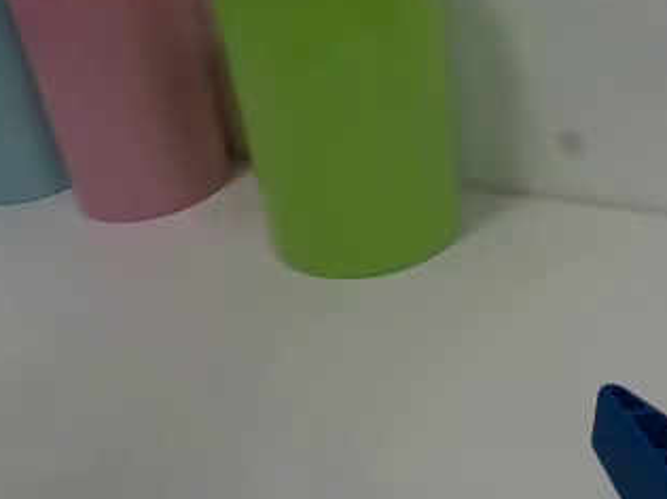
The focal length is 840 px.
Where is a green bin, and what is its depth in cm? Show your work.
Pixel: (339, 94)
Edge pixels: (242, 121), (451, 85)
Apparent span = sqrt((451 - 242)^2 + (121 - 85)^2) = 212 px
True span: about 14.2 cm
Distance = focal length * true span / apparent span = 840 * 14.2 / 212 = 56.3 cm
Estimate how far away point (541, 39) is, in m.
0.571
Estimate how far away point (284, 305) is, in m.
0.573
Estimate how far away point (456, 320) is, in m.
0.521
